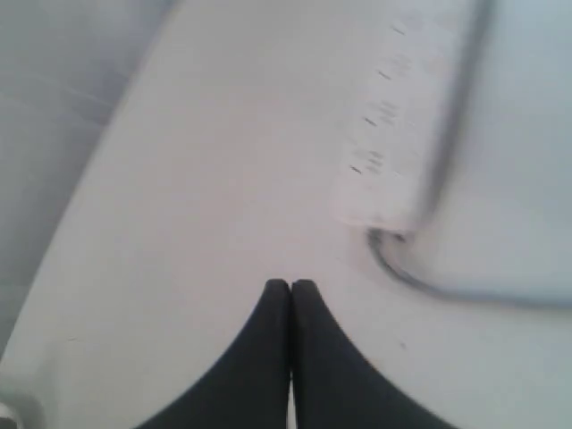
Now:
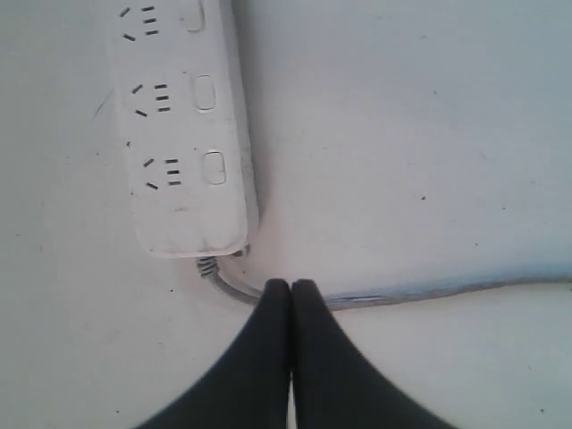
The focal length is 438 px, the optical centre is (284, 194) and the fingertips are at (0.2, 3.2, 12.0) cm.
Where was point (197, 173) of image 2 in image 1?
[390, 165]
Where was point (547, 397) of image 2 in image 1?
out of view
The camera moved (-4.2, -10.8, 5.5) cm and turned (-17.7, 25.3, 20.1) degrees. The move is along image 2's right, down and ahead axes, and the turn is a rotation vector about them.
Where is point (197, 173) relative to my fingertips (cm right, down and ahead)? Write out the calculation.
In image 1: (390, 165)
Lens distortion: small
Corrected for the turn = (390, 165) rotated by (17.7, -25.3, -20.1) degrees = (153, 20)
Shift in y = 20 - 173 = -153 px
Pixels from centre = 20 - 194 = -174 px
Depth = (focal length * move down - pixels from centre * move ahead) / shift = (438 * (-10.8) - (-174) * 5.5) / (-153) = (-4730.4 - (-957)) / (-153) = -3773.4 / (-153) = 24.7 cm
Right of the camera = (x - centre x) * depth / focal length = (197 - 284) * 24.7 / 438 = -4.9 cm
Down from the camera = (y - centre y) * depth / focal length = (173 - 194) * 24.7 / 438 = -1.2 cm
Offset = (right, down, depth) - fingertips = (-4.9, -1.2, 24.7) - (0.2, 3.2, 12.0) = (-5.1, -4.4, 12.7) cm
Is that point where the fingertips would close? no
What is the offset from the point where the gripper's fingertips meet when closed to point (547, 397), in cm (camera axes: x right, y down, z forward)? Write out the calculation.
In image 1: out of view, so can't triangulate
Depth ~ 23.0 cm
Right of the camera ~ 13.6 cm
Down from the camera ~ 10.5 cm
Offset = (right, down, depth) - fingertips = (13.6, 10.5, 23.0) - (0.2, 3.2, 12.0) = (13.4, 7.3, 11.0) cm
Is that point where the fingertips would close? no
